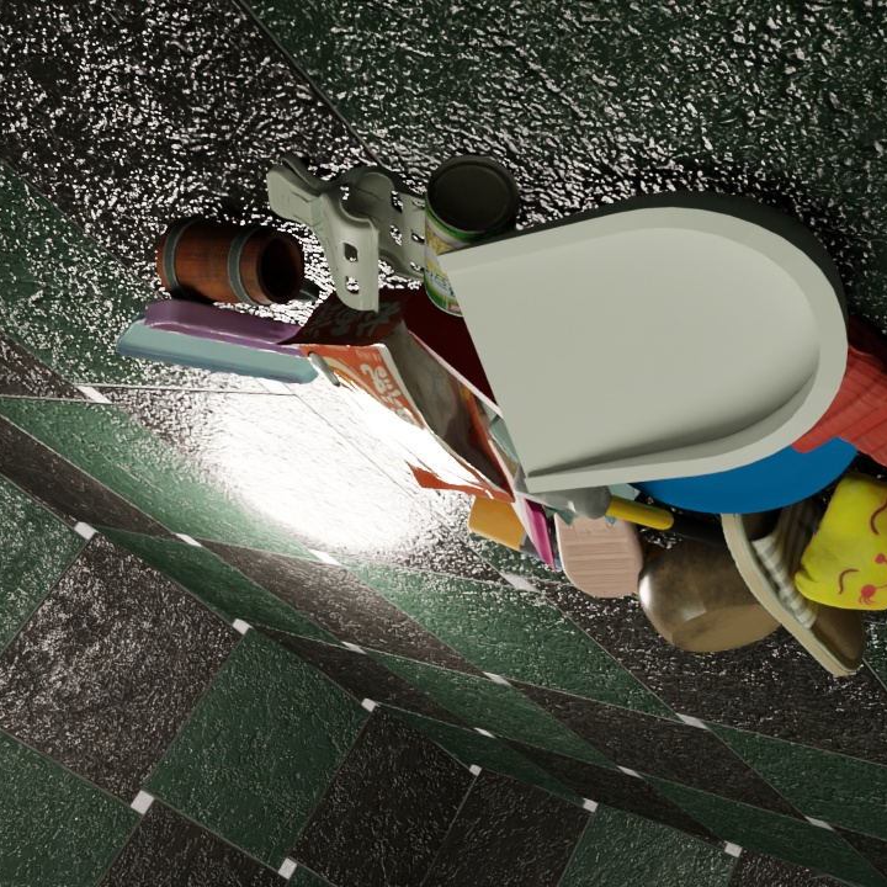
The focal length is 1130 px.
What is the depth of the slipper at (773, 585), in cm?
105.3
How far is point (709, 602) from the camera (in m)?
1.131
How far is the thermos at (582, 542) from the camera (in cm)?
129.6
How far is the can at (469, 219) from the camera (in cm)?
83.8
